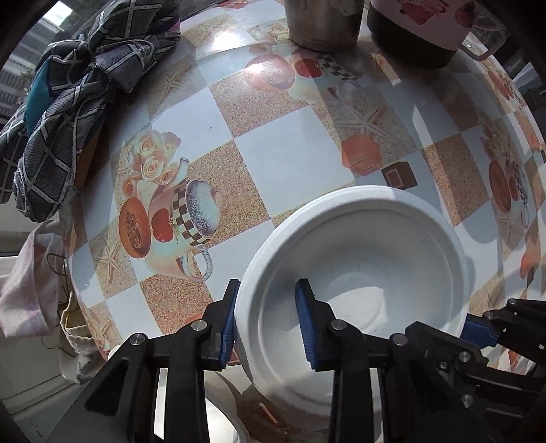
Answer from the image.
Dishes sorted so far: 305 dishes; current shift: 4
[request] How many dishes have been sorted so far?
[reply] 305 dishes
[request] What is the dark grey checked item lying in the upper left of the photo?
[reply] It is a bunched-up piece of checked fabric.
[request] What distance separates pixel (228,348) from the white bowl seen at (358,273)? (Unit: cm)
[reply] 9.2 centimetres
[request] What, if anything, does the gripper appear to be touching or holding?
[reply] The black gripper's fingers are at a large white bowl, with one finger reaching inside its rim.
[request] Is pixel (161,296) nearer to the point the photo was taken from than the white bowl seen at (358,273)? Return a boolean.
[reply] False
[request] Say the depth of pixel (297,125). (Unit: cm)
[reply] 13.7 centimetres
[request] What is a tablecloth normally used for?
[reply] A tablecloth is normally used to cover and protect the surface of a table.
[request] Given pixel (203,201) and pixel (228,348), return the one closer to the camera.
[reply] Pixel (228,348)
